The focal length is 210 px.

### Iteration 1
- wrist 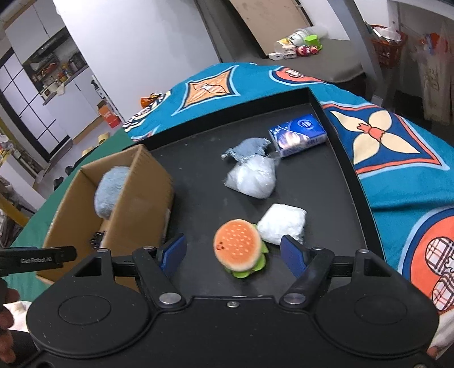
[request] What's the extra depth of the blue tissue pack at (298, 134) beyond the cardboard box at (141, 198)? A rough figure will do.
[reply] 0.04 metres
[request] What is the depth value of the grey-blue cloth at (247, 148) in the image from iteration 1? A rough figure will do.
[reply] 0.28 metres
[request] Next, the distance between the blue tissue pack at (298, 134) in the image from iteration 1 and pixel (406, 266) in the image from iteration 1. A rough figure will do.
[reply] 0.21 metres

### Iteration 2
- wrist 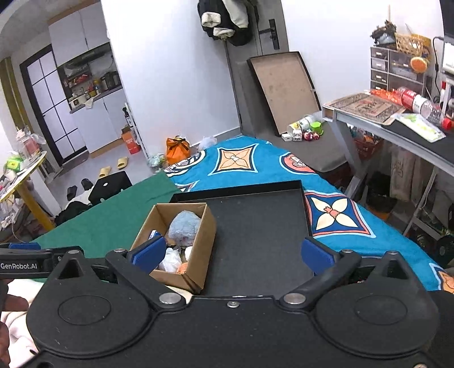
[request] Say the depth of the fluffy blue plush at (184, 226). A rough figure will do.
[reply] 0.47 metres
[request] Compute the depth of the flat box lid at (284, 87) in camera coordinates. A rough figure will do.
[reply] 0.96 metres
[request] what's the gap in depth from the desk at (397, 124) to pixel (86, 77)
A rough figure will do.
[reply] 1.78 metres
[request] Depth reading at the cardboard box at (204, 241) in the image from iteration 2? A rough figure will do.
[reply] 0.44 metres
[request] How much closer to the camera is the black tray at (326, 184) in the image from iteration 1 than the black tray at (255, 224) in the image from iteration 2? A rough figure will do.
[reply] 0.30 metres
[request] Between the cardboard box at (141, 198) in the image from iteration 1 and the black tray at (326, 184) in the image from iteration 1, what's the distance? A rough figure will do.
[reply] 0.22 metres
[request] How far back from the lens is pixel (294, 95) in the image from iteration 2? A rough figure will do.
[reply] 0.99 metres
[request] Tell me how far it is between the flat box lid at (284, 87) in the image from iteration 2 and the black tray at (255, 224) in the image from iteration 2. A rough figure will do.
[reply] 0.75 metres
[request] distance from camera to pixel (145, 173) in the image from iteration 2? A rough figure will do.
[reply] 1.77 metres
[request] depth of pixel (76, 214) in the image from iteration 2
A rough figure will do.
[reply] 1.17 metres
